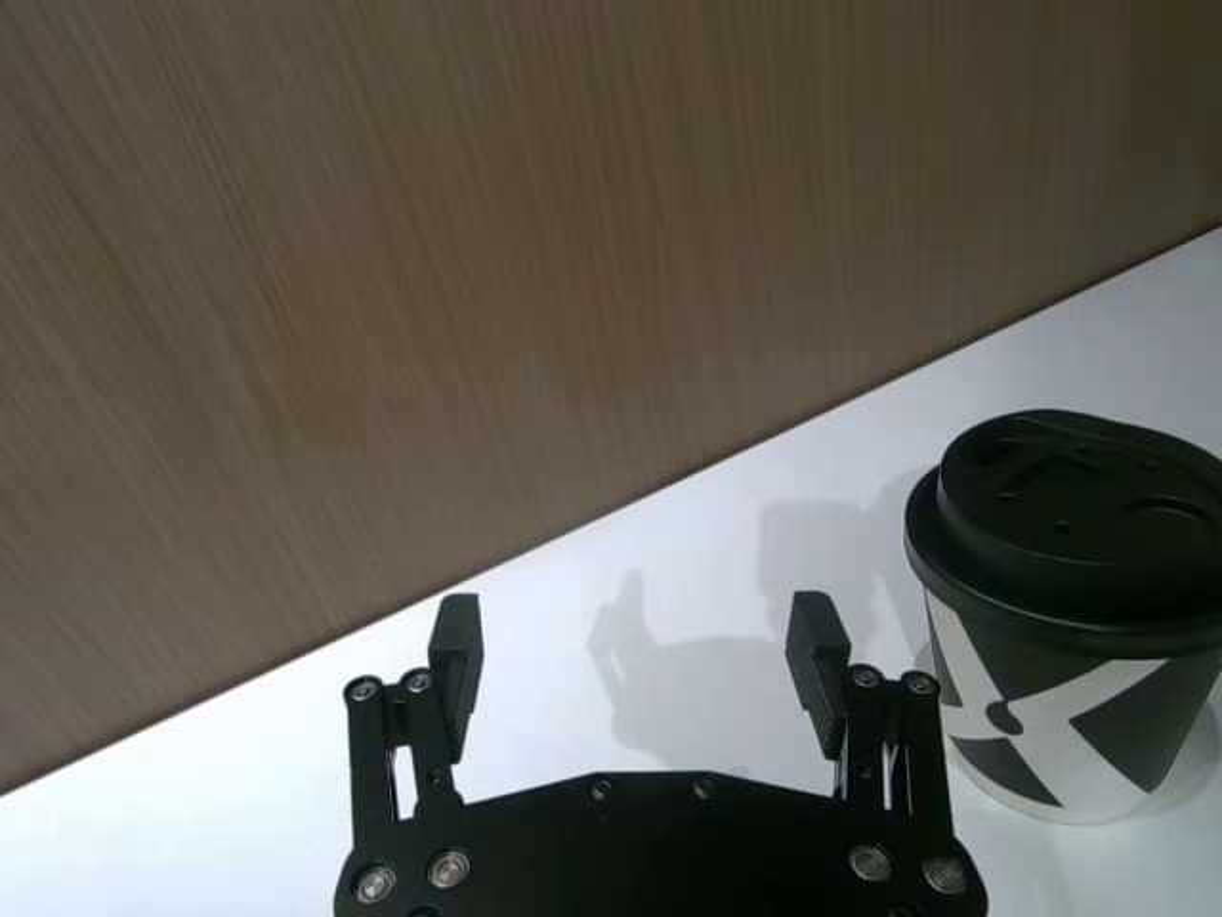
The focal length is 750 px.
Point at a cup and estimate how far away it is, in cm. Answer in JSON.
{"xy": [1070, 614], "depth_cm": 17.7}
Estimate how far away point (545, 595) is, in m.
0.38
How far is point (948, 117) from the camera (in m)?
0.44
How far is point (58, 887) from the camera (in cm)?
28.7
